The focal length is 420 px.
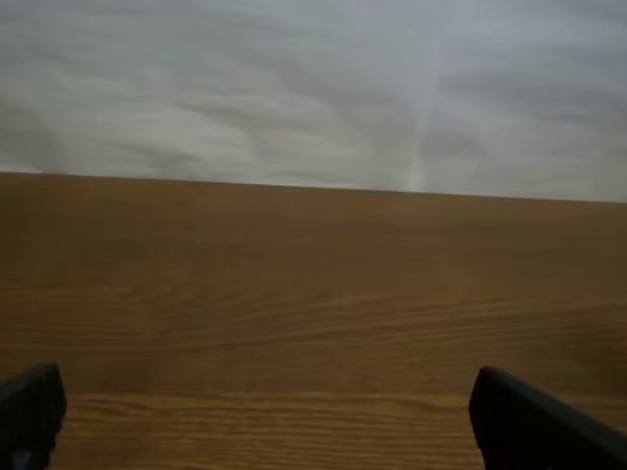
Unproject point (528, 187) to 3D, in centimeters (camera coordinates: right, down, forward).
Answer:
(34.0, -7.6, 71.9)

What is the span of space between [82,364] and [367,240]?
0.345 meters

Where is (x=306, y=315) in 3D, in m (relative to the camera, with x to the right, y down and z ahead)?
(-0.008, 0.074, 0.393)

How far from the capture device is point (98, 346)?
12.67 inches

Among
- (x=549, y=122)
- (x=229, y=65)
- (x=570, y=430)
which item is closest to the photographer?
(x=570, y=430)

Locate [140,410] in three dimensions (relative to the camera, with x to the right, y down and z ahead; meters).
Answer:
(-0.119, 0.121, 0.279)

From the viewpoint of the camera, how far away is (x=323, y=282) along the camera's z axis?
0.442 meters

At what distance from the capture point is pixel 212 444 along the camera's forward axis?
266 mm

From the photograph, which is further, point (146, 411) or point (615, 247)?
point (615, 247)

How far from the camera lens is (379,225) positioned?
577mm

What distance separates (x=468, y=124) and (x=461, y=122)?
12 millimetres

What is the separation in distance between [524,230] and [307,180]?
30.9 cm

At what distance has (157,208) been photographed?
0.541m

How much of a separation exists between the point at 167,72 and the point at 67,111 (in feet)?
0.505

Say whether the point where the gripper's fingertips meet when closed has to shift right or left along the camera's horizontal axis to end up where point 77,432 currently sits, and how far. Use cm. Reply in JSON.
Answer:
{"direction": "left", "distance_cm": 14.1}

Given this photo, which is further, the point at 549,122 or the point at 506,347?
the point at 549,122

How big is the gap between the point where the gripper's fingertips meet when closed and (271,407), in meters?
0.221

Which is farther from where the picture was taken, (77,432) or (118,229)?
(118,229)

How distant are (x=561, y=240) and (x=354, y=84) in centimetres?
34.5

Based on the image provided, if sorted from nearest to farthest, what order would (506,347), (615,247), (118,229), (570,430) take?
(570,430) → (506,347) → (118,229) → (615,247)

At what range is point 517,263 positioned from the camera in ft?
1.748

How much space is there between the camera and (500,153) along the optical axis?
681 millimetres

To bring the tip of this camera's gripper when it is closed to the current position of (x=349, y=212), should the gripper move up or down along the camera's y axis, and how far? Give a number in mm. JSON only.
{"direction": "up", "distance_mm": 68}

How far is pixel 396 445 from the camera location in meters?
0.288

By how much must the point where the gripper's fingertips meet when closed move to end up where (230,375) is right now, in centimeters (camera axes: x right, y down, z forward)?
(-5.2, 7.2, 22.3)

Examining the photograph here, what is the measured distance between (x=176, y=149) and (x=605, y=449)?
0.607m

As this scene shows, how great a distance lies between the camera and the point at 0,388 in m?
0.074
